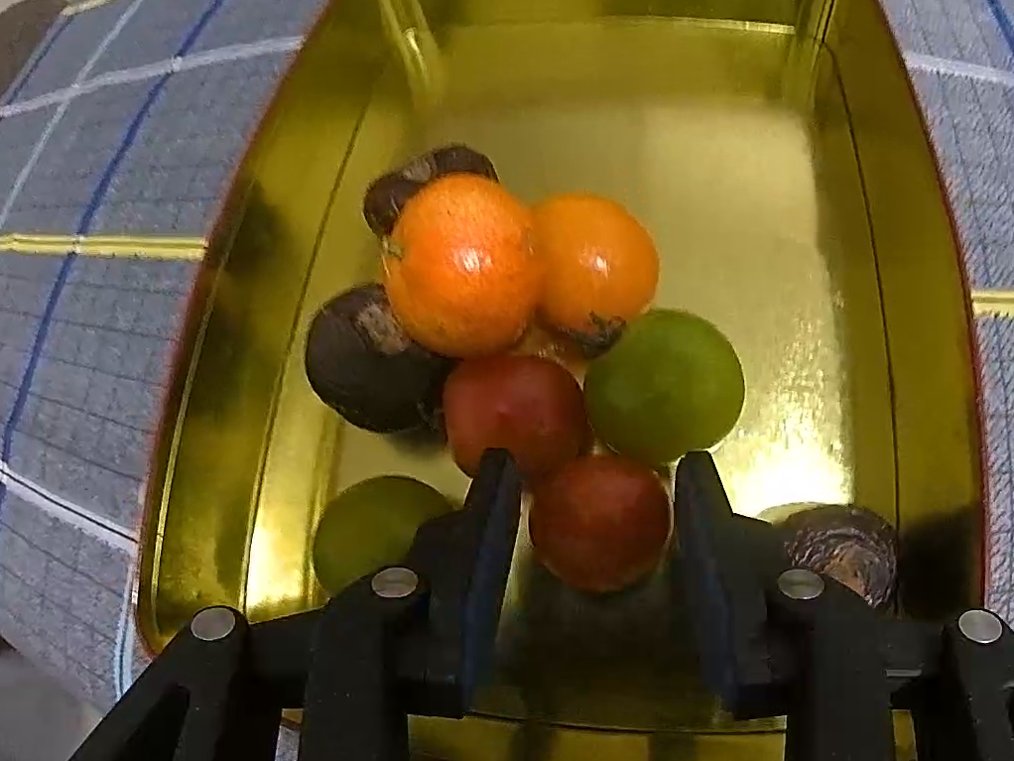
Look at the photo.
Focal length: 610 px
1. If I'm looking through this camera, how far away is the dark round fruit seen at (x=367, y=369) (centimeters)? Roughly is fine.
14 centimeters
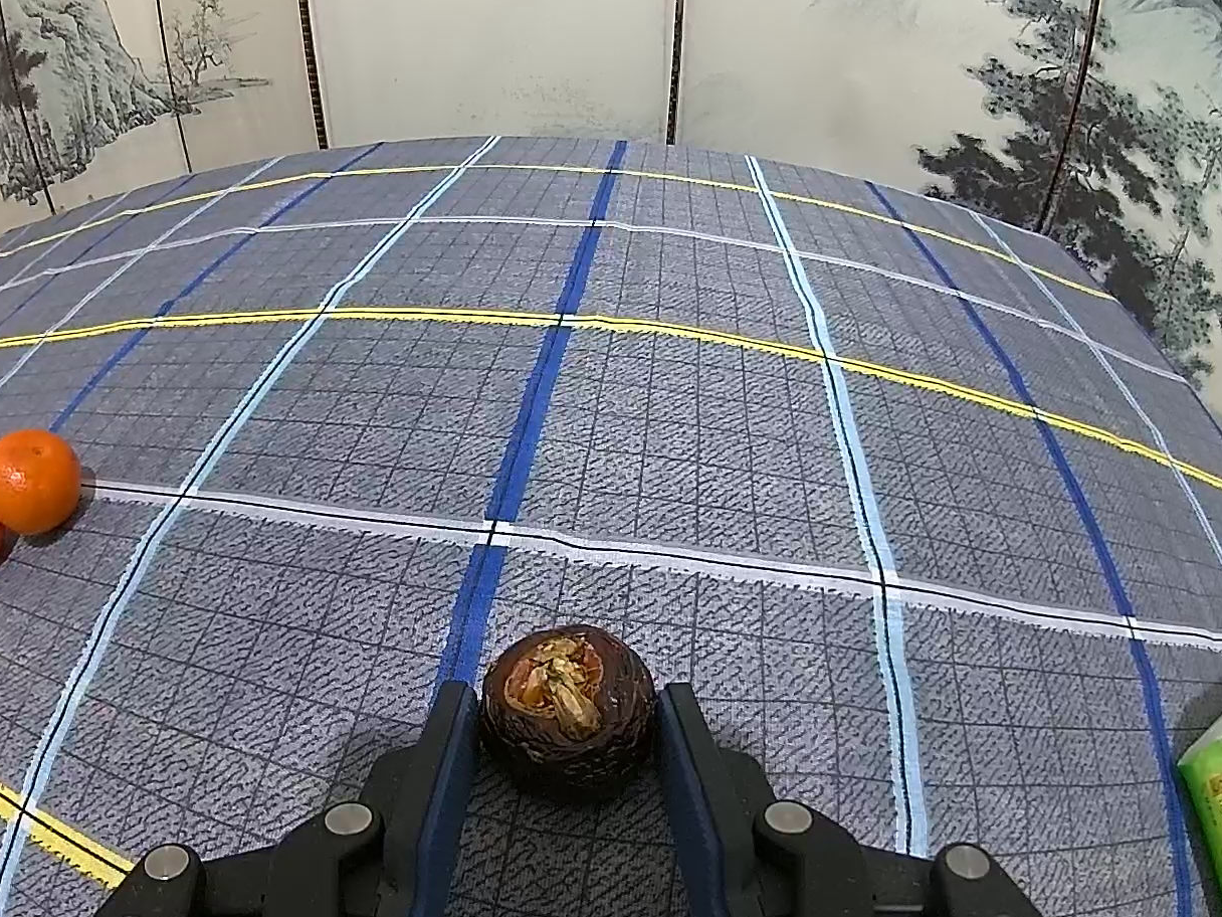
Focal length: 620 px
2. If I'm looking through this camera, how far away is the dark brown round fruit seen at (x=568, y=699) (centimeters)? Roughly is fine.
10 centimeters
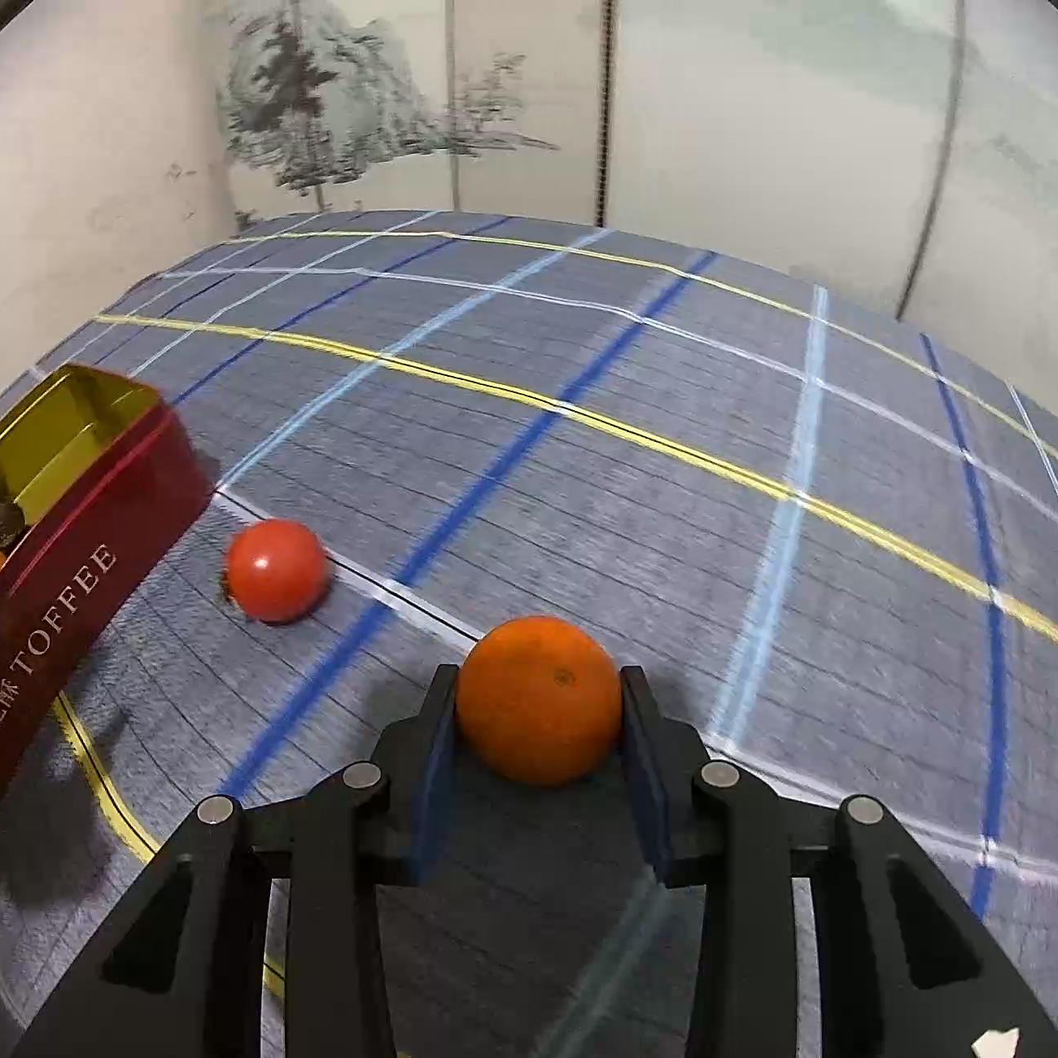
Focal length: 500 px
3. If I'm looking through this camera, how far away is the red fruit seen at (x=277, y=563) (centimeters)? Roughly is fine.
12 centimeters
